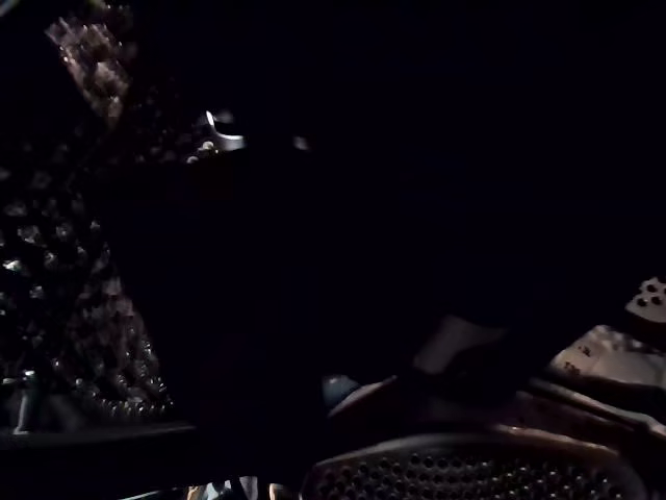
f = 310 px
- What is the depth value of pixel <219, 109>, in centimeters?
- 8 centimeters
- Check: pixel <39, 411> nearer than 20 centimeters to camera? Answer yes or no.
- yes
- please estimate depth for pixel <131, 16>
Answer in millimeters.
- 72 millimeters
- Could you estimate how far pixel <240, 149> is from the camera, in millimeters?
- 89 millimeters
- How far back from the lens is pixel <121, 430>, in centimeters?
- 9 centimeters
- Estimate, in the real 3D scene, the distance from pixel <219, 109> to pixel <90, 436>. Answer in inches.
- 4 inches
